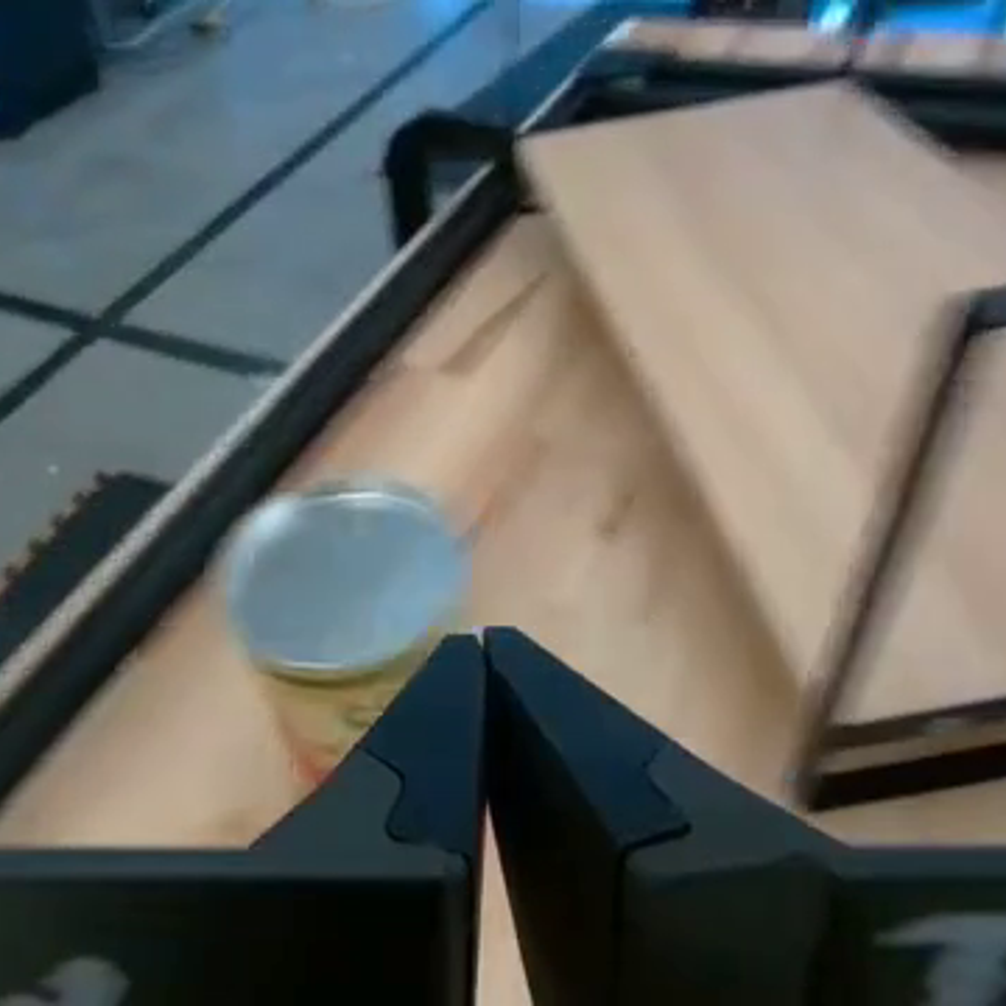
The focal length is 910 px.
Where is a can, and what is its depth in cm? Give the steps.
Location: (347, 560)
Edges: (253, 658), (467, 560)
Size in pixels = sqrt((467 - 253)^2 + (658 - 560)^2) = 235 px
Physical size ≈ 6.2 cm
Depth = focal length * physical size / size in pixels = 910 * 6.2 / 235 = 24.0 cm
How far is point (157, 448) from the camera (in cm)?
173.1
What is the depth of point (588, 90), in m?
0.62
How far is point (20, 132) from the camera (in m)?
2.94
